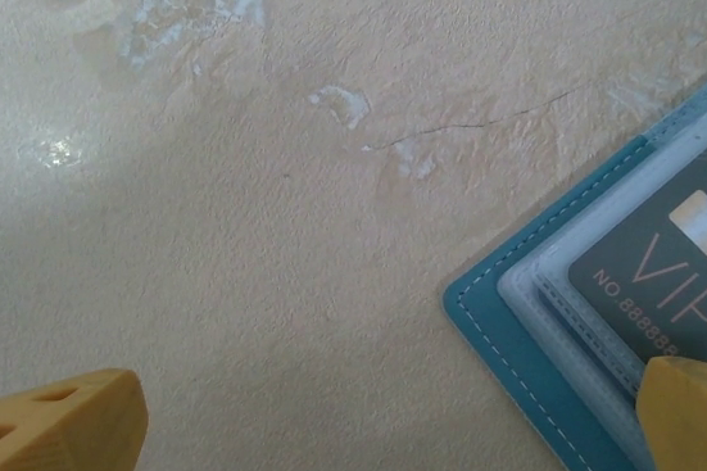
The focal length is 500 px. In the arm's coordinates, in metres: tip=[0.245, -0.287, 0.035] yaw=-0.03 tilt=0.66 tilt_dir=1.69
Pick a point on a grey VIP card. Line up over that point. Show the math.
Grey VIP card: pixel (693, 276)
Going straight down, the gripper lands at: (395, 370)
Offset right in the image: about 0.059 m
Offset up in the image: about 0.021 m
Image right, in the arm's axes = (cos(yaw), sin(yaw)) = (cos(-0.03), sin(-0.03)) = (1.000, -0.030)
Image up, in the arm's axes = (-sin(yaw), cos(yaw)) = (0.030, 1.000)
Move = offset right * image right + offset up * image up = 0.059 * (1.000, -0.030) + 0.021 * (0.030, 1.000) = (0.060, 0.019) m
New position = tip + move = (0.245, -0.287) + (0.060, 0.019) = (0.305, -0.268) m
Length of the move = sqrt(0.060^2 + 0.019^2) = 0.063 m
Already lined up (within 0.02 m)? 0.063 >= 0.02, so no
